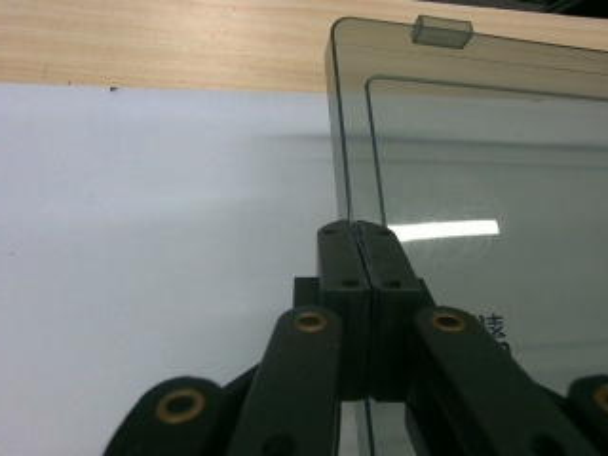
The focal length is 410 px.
> Along the viewing direction, how far away is the point at (x=35, y=122)?
Around 15.9 cm.
> Compute the depth of the point at (x=399, y=204) in camera coordinates.
Depth: 17.2 cm.
> Give me the depth of the point at (x=78, y=310).
Maybe 13.4 cm.
> 6.4 cm: is the point at (x=92, y=285) farther than that from the camera?
yes
> Estimate the distance between the camera and the point at (x=126, y=78).
Maybe 20.0 cm.
> Which is closer to the camera if you compare the point at (x=591, y=122) and the point at (x=287, y=166)?
The point at (x=287, y=166), it seems.
> Please determine how far apart the point at (x=287, y=166) and the point at (x=591, y=122) are.
16.7 cm
